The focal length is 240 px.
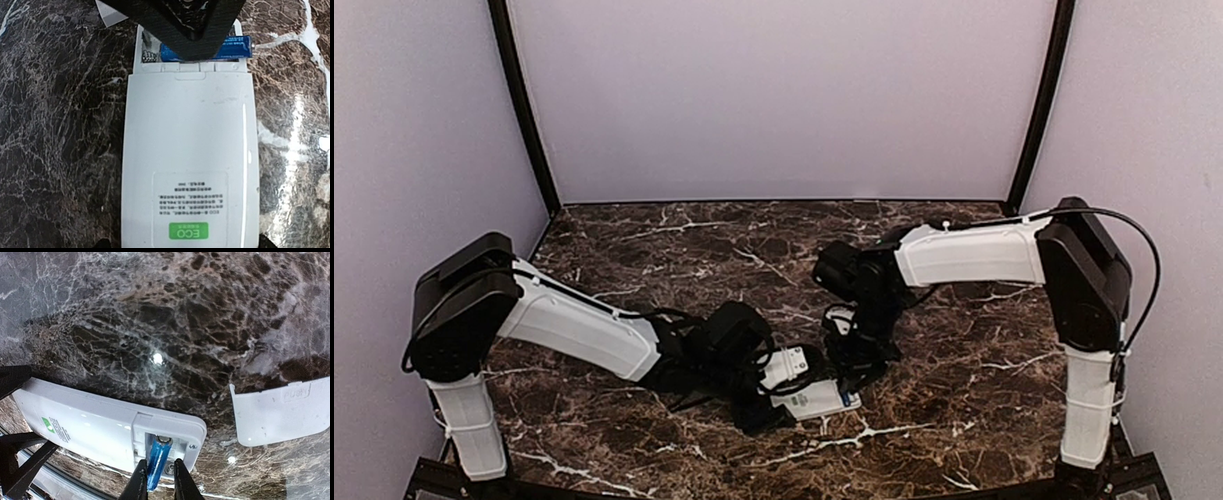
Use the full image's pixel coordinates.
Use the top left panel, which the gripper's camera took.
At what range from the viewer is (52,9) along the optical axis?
5.58 inches

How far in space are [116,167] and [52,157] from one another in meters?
0.037

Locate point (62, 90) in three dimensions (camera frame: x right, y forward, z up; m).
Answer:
(-0.058, 0.124, 0.019)

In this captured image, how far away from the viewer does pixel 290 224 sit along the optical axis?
9.3 centimetres

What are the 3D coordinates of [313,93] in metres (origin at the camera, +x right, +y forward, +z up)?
(0.077, 0.106, 0.016)

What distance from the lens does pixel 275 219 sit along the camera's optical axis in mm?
95

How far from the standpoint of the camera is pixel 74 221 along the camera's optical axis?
0.347ft

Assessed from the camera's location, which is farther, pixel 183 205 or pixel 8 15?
pixel 8 15

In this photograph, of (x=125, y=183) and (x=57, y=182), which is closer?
(x=125, y=183)

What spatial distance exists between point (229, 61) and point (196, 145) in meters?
0.040

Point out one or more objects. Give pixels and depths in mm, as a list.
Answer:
- remote control [189, 178]: 87 mm

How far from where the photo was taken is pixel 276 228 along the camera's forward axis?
94 millimetres

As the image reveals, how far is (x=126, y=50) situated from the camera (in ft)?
0.408

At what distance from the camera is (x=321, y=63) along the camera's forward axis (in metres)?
0.109

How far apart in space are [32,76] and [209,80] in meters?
0.107

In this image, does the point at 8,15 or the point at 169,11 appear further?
the point at 8,15

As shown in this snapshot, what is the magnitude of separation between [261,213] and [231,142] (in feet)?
0.128

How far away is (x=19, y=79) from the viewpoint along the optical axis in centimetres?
13.1
